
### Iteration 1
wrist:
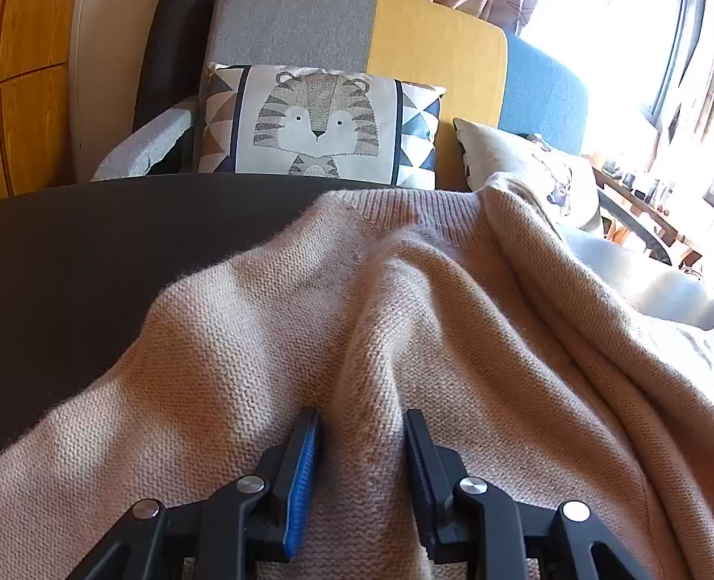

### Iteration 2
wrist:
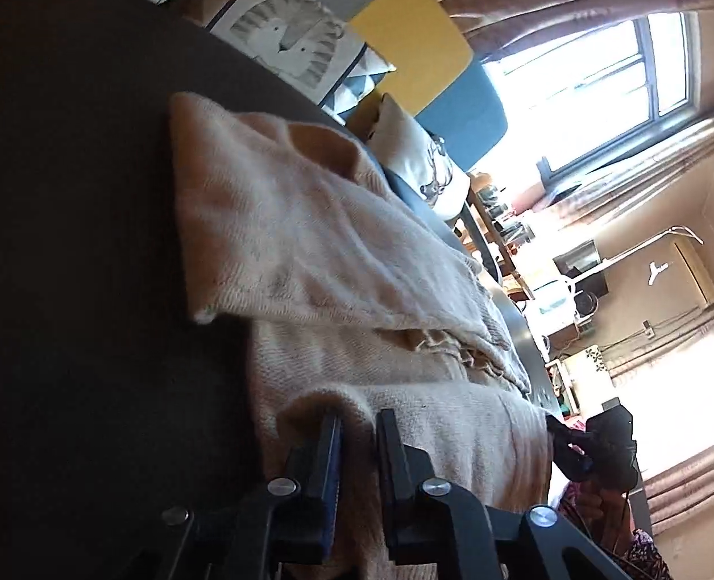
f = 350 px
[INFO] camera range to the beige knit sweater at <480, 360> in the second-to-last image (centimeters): 14.8
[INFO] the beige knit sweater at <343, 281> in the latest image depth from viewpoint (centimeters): 18.8
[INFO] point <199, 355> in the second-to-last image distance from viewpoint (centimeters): 11.5
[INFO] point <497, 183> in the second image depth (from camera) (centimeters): 165.1
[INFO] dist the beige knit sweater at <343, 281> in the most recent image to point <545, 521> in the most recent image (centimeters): 15.0
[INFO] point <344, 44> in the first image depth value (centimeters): 66.1
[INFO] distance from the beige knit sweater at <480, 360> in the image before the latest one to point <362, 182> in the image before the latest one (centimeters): 24.1
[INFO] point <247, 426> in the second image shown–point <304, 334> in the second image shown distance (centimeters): 5.1
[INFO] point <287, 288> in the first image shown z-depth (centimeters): 15.7
